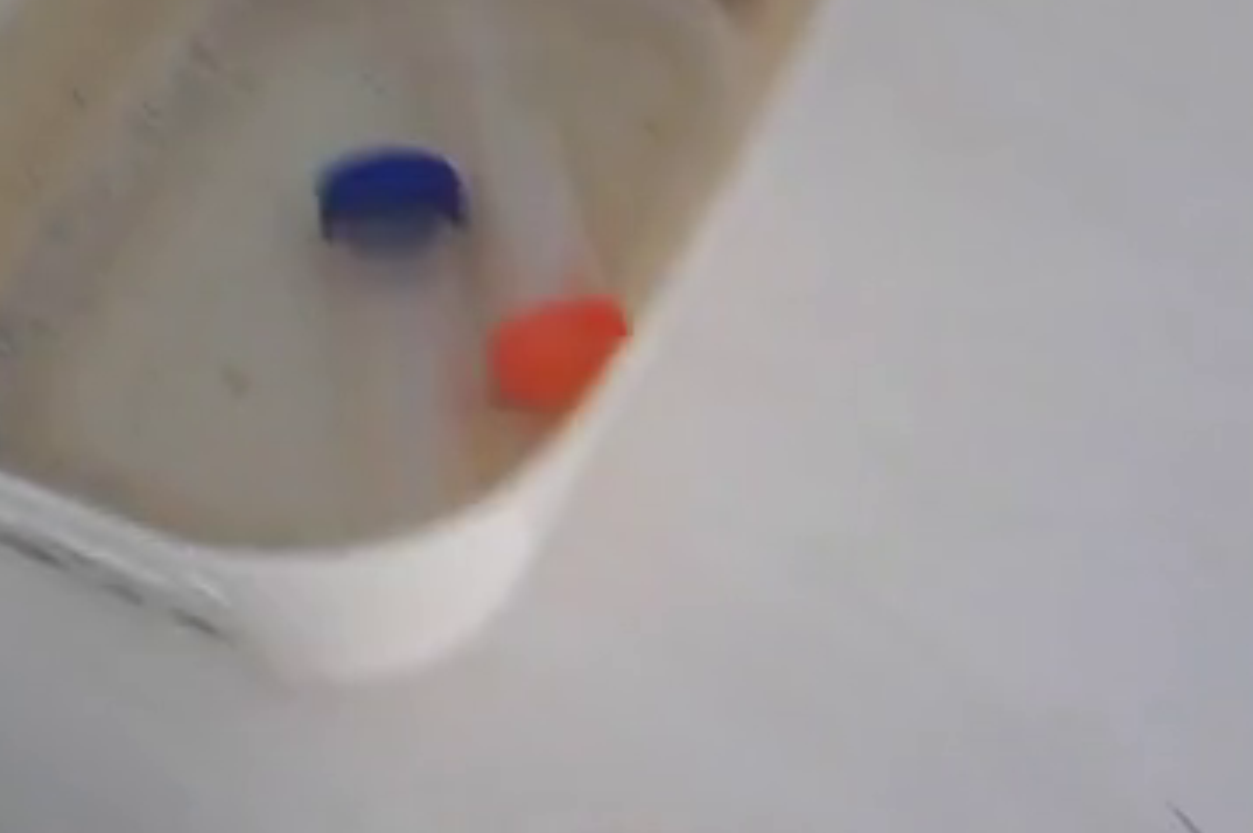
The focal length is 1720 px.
**Question:** Please tell me how long the blue cap at pixel (393, 190) is. (Unit: mm) Just the number.
**Answer:** 38

**Question:** Check whether the blue cap at pixel (393, 190) measures more than 10 mm from side to side. Return a boolean.
**Answer:** true

**Question:** please estimate depth for the blue cap at pixel (393, 190)
(Unit: mm) Just the number.
**Answer:** 432

**Question:** Range to the orange-red cap at pixel (551, 344)? (Unit: mm) Just the number.
**Answer:** 405

